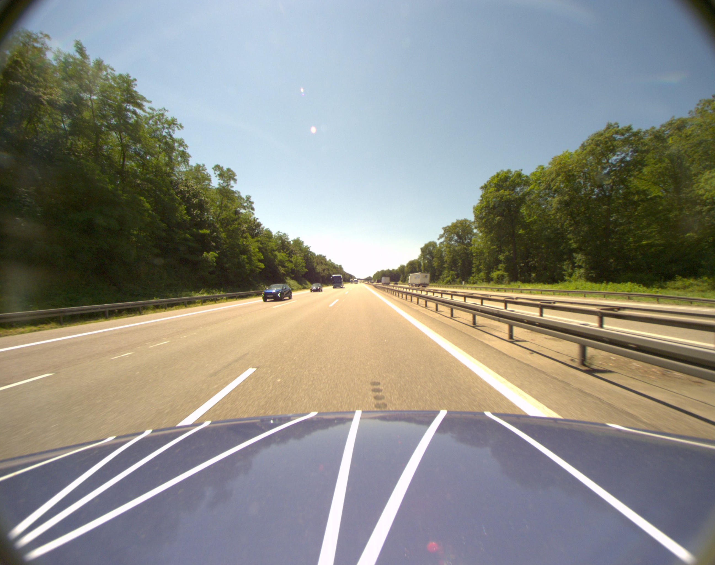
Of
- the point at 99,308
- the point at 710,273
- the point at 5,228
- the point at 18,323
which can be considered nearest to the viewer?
the point at 18,323

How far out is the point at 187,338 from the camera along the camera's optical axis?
816 centimetres

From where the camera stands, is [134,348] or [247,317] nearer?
[134,348]

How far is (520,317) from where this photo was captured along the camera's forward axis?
1055cm

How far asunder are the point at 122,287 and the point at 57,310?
19.9ft

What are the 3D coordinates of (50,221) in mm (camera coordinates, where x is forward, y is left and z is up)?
(15558, 19106, 3936)

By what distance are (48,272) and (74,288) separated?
142 cm

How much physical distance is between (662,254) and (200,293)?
56930mm

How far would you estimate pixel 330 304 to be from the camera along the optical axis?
59.5ft

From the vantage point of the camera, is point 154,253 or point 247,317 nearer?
point 247,317

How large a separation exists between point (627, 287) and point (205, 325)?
39.1 metres

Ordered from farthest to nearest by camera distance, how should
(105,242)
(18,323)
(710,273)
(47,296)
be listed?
(710,273) > (105,242) > (47,296) > (18,323)

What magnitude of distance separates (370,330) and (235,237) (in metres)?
31.3

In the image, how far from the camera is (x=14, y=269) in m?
13.4

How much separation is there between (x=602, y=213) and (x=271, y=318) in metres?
46.4

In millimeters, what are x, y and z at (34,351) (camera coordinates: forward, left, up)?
(7028, 9086, -1853)

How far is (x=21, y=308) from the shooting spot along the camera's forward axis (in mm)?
11508

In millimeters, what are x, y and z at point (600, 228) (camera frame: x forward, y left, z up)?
(37138, -35684, 8325)

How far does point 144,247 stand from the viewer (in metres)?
22.4

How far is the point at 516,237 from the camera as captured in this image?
190ft

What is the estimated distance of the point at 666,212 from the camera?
3161cm

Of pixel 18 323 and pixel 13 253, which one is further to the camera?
pixel 13 253

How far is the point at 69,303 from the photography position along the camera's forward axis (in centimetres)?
1339
